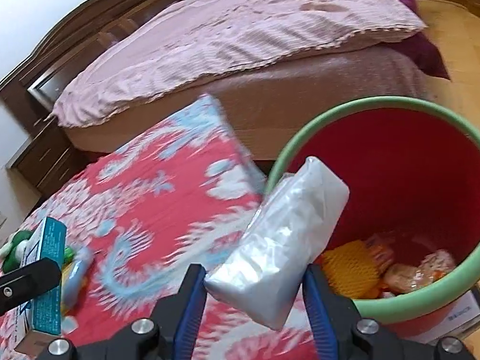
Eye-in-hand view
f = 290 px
Input: After turning this image 90 degrees to the left, is the red green-rimmed bucket @ (417, 169) in the bottom or top half?
A. top B. bottom
Output: A
Input: Would tapping the red green-rimmed bucket @ (417, 169) from the right move it closer to the middle of the image?
A. no B. yes
Output: B
